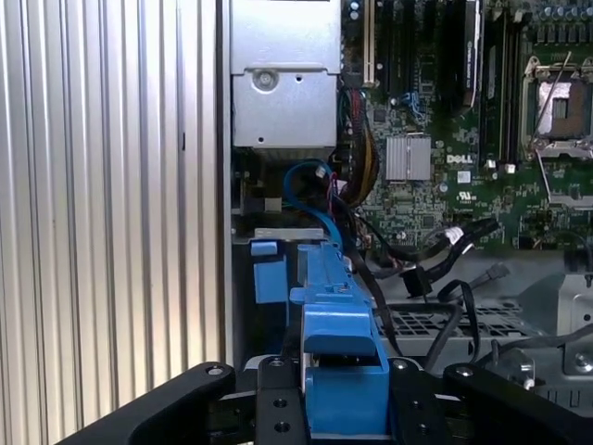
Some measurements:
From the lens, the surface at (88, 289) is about 0.397 m away.
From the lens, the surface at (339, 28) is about 0.215 m away.
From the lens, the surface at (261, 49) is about 0.216 m away.
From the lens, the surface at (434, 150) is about 0.364 m away.
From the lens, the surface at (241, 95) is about 0.218 m away.
